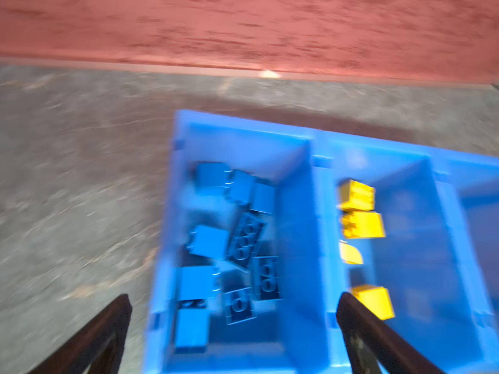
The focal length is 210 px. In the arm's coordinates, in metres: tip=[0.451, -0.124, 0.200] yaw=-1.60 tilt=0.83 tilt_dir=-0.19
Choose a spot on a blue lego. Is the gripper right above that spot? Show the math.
Blue lego: at (208, 244)
Going straight down, the gripper lands at: (209, 283)
Error right in the image ~ -0.002 m
Error up in the image ~ 0.039 m
Image right, in the arm's axes = (cos(yaw), sin(yaw)) = (cos(-1.60), sin(-1.60)) = (-0.029, -1.000)
Image up, in the arm's axes = (-sin(yaw), cos(yaw)) = (1.000, -0.029)
Move = error right * image right + error up * image up = -0.002 * (-0.029, -1.000) + 0.039 * (1.000, -0.029) = (0.039, 0.001) m
Target = tip + move = (0.451, -0.124) + (0.039, 0.001) = (0.490, -0.123) m
Distance to move = sqrt(0.039**2 + 0.001**2) = 0.039 m
Lined up (within 0.02 m)? 0.039 >= 0.02, so no
